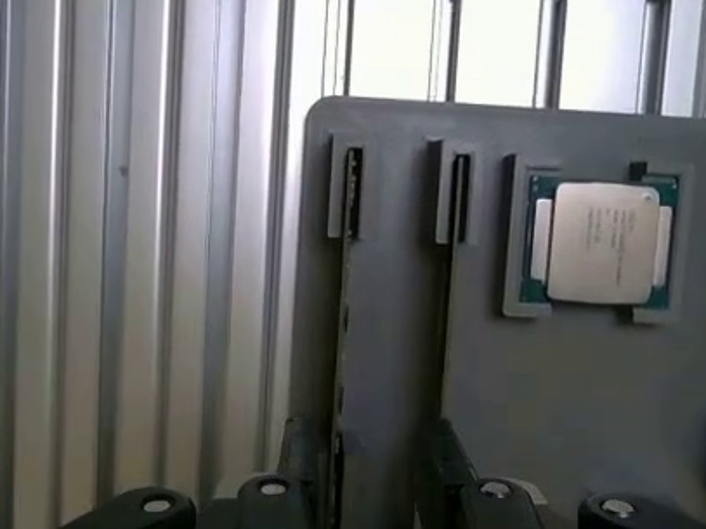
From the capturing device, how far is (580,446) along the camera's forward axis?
264mm

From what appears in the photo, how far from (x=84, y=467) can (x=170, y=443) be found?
0.035m

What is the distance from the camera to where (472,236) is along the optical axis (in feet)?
0.755

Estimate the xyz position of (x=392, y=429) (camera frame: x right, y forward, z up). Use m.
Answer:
(0.015, 0.258, -0.061)

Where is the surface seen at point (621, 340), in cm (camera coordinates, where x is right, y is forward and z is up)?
(10.0, 26.1, -2.8)

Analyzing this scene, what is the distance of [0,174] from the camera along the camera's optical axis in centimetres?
24.6

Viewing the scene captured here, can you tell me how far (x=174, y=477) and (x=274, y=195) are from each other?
11.5 cm

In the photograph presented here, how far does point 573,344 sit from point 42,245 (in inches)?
7.94

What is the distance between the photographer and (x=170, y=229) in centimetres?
25.2

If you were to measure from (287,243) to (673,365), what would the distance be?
152 millimetres

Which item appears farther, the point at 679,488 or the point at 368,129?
the point at 679,488

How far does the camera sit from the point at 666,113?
0.261 metres

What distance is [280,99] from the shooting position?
9.87 inches

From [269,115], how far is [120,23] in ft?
0.215

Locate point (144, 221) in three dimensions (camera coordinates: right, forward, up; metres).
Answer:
(-0.078, 0.251, 0.016)

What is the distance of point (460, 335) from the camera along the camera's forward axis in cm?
25.6

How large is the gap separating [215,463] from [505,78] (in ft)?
0.598

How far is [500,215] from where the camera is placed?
25.2 centimetres

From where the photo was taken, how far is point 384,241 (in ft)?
0.824
